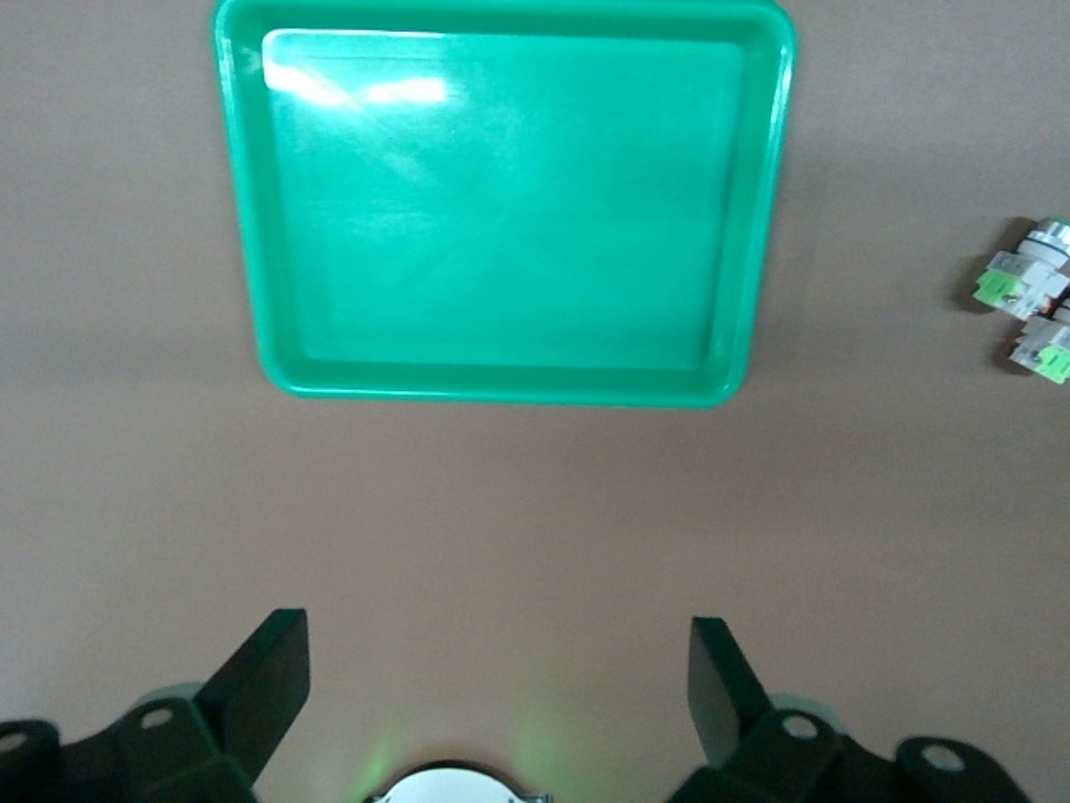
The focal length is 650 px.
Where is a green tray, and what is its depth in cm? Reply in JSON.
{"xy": [502, 383], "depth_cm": 46.2}
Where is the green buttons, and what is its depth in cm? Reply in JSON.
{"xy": [1015, 286], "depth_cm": 42.0}
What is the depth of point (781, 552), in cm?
54.3
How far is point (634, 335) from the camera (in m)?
0.465
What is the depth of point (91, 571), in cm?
54.6
